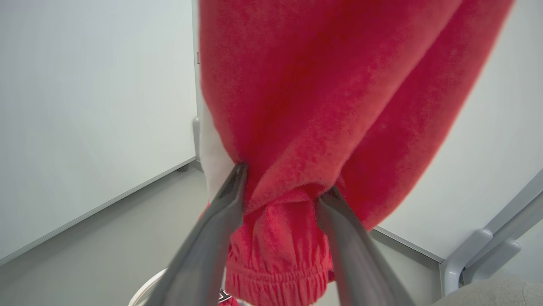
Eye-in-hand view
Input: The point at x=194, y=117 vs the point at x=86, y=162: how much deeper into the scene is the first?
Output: 0.245 m
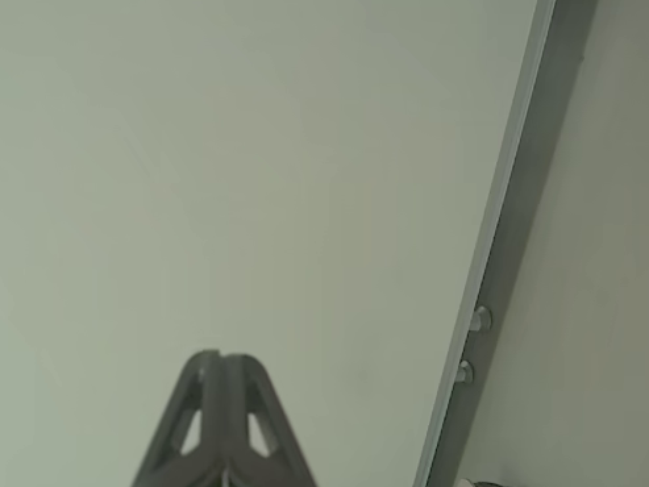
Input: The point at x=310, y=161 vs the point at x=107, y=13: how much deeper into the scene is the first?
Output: 0.114 m
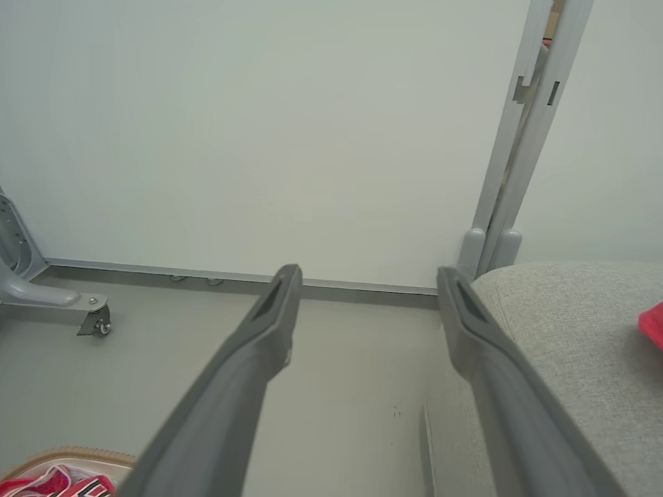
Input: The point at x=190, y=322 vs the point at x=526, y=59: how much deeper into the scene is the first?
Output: 0.280 m
